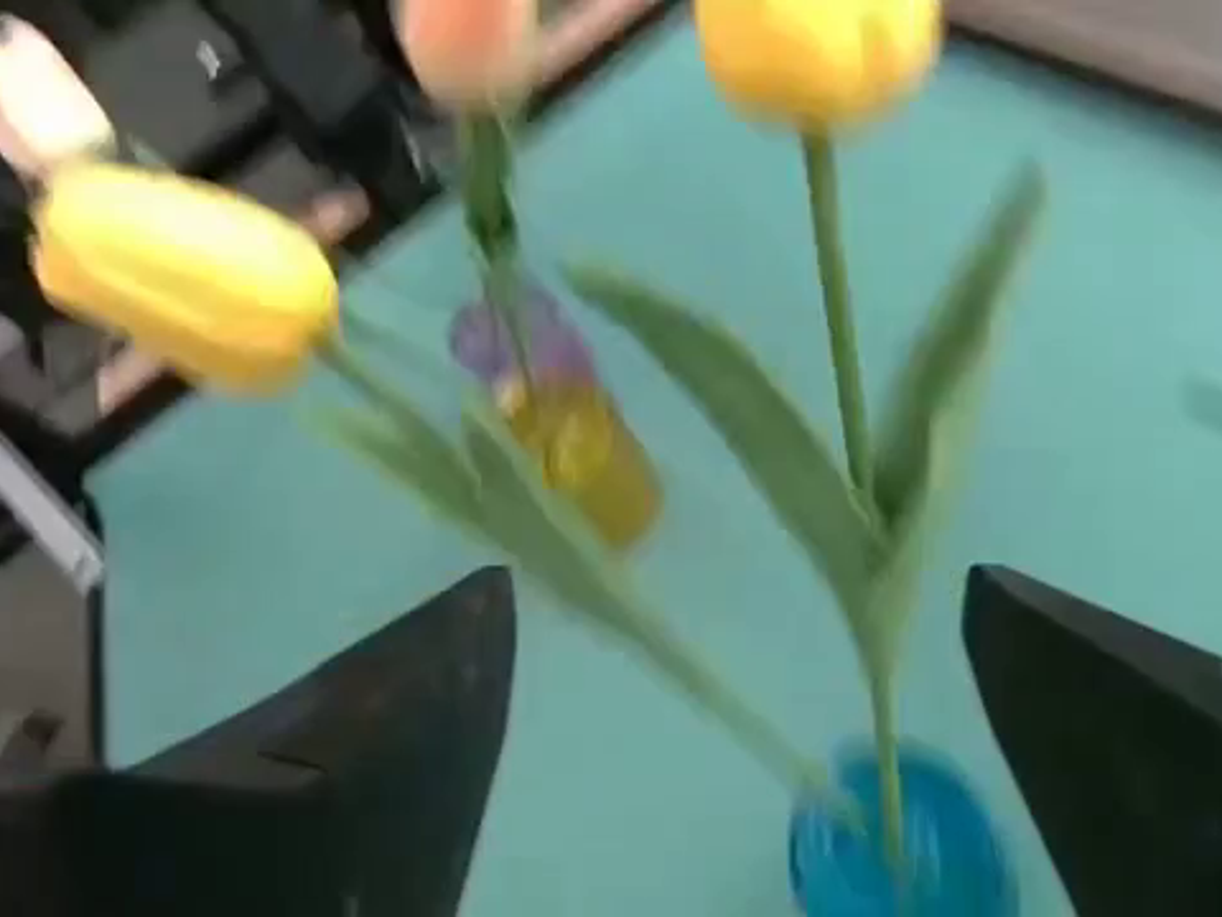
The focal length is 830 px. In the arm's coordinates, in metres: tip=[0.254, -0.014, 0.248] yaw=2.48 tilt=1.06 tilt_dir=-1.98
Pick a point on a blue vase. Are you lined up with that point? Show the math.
Blue vase: at (917, 841)
Going straight down, the gripper lands at: (965, 859)
Gap right in the image: about -0.012 m
Gap up in the image: about 0.004 m
Image right, in the arm's axes = (cos(yaw), sin(yaw)) = (cos(2.48), sin(2.48)) = (-0.789, 0.614)
Image up, in the arm's axes = (-sin(yaw), cos(yaw)) = (-0.614, -0.789)
Move = gap right * image right + gap up * image up = -0.012 * (-0.789, 0.614) + 0.004 * (-0.614, -0.789) = (0.007, -0.011) m
Target = tip + move = (0.254, -0.014) + (0.007, -0.011) = (0.261, -0.025) m
Length of the move = sqrt(0.007^2 + (-0.011)^2) = 0.013 m
Lined up (within 0.02 m)? 0.013 < 0.02, so yes
